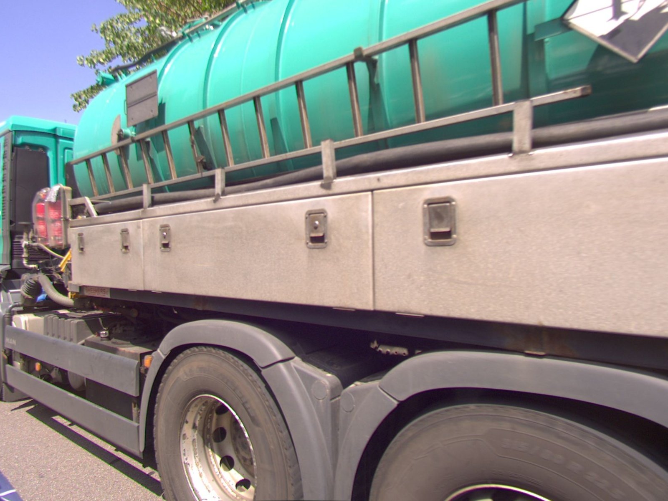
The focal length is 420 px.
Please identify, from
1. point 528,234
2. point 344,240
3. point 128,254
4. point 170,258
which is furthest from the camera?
point 128,254

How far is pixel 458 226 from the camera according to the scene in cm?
114

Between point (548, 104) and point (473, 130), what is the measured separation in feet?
0.88

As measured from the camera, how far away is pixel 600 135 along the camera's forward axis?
110 centimetres

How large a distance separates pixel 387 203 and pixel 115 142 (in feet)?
7.10

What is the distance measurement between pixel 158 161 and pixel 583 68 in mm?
2435

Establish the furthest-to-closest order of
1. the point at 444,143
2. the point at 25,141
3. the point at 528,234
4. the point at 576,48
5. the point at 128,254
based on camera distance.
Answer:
the point at 25,141 → the point at 128,254 → the point at 576,48 → the point at 444,143 → the point at 528,234

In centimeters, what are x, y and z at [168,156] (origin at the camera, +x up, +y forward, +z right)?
(60, 266, -109)

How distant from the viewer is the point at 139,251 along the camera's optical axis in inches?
84.3

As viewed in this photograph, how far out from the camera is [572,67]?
1.33m

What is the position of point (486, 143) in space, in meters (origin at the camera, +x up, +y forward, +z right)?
(0.26, 1.08, 0.38)

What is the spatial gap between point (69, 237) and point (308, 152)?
2.83 metres

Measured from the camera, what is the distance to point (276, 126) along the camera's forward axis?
1.85 meters

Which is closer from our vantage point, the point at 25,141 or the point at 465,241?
the point at 465,241

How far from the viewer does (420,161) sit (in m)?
1.17

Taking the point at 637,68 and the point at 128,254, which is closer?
the point at 637,68

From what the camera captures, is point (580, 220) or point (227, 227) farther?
point (227, 227)

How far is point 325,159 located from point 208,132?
0.86 m

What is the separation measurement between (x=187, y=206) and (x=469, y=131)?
120 cm

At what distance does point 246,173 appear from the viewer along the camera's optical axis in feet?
7.20

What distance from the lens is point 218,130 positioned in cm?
233

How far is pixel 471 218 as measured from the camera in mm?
1123

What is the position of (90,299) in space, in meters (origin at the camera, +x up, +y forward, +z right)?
(-0.45, 3.83, -2.33)
